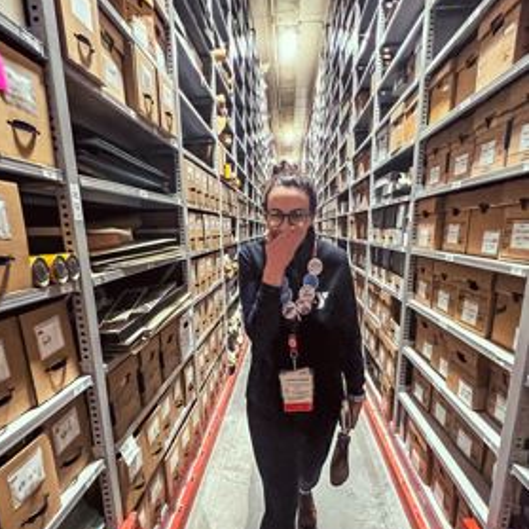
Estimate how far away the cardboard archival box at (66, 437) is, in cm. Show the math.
Edge pixels: (83, 395), (62, 490)
Real size ≈ 26.8 cm
Size in pixels = √((83 - 62)² + (490 - 395)²) = 97 px
Focal length ≈ 370 px
Distance from the camera = focal length · real size / size in pixels = 370 · 26.8 / 97 = 102.2 cm
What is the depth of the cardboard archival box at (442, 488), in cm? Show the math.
Edge pixels: (434, 459), (453, 524)
Real size ≈ 28.2 cm
Size in pixels = √((453 - 434)² + (524 - 459)²) = 68 px
Distance from the camera = focal length · real size / size in pixels = 370 · 28.2 / 68 = 153.4 cm
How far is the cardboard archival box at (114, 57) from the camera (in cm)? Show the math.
Edge pixels: (100, 10), (124, 103)
Real size ≈ 31.7 cm
Size in pixels = √((124 - 100)² + (103 - 10)²) = 96 px
Distance from the camera = focal length · real size / size in pixels = 370 · 31.7 / 96 = 122.2 cm
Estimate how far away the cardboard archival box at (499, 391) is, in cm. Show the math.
Edge pixels: (500, 368), (494, 421)
Real size ≈ 18.5 cm
Size in pixels = √((500 - 494)² + (421 - 368)²) = 53 px
Distance from the camera = focal length · real size / size in pixels = 370 · 18.5 / 53 = 129.2 cm
